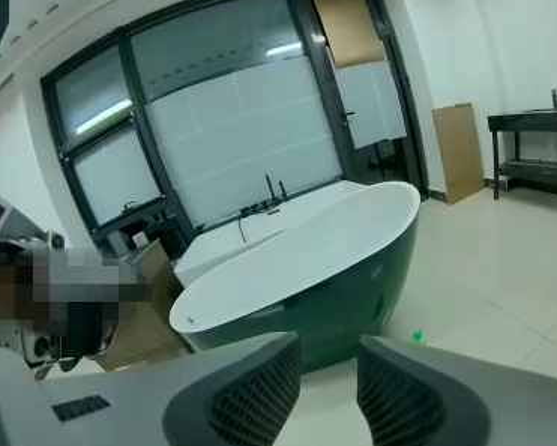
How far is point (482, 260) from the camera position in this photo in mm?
1058

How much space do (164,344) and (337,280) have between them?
3.990ft

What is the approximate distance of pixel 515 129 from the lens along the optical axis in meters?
1.11

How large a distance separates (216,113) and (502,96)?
2677 millimetres

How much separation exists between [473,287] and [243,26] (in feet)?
8.70

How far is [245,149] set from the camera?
1.94 metres

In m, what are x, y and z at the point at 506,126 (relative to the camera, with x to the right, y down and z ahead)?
(1.813, -0.830, 1.186)

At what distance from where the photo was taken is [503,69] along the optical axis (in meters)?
1.21

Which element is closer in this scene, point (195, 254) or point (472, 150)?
point (195, 254)

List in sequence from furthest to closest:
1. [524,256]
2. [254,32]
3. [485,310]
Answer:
1. [254,32]
2. [524,256]
3. [485,310]

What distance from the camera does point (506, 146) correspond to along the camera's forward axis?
147.1cm

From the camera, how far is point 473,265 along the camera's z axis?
106.7 centimetres

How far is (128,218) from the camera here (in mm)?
1910

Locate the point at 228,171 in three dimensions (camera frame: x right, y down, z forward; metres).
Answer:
(-0.437, -0.441, 1.980)

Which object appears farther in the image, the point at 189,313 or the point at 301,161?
the point at 301,161

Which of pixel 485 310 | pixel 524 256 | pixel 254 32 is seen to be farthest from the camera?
pixel 254 32

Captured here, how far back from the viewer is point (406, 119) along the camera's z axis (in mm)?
1964

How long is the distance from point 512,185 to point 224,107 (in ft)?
9.75

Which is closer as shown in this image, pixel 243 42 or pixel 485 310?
pixel 485 310

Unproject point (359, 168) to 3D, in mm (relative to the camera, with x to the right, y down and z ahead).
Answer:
(777, -539, 2079)

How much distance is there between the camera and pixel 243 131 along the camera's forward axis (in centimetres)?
190.7

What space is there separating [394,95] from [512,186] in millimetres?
1631

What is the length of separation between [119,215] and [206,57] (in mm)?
1550
